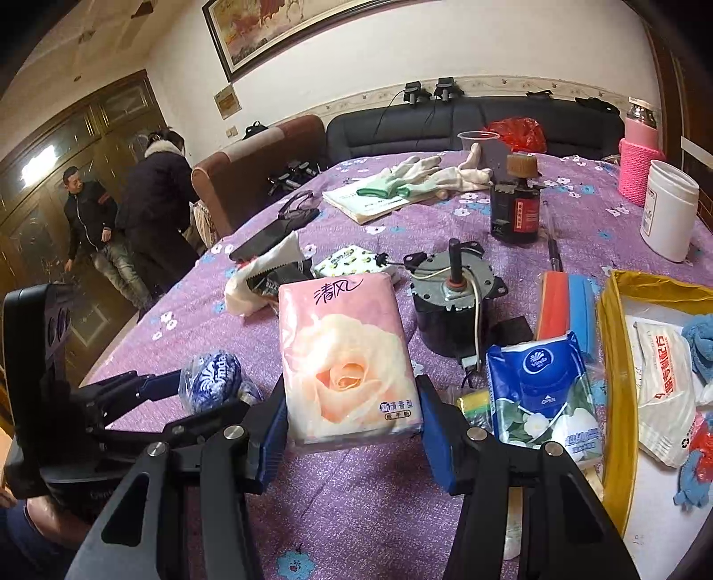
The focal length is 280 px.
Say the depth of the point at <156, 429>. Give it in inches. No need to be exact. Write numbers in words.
eight inches
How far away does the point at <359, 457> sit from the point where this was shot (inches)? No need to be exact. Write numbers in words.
six inches
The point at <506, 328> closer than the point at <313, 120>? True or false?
true
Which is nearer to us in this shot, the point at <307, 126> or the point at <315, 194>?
the point at <315, 194>
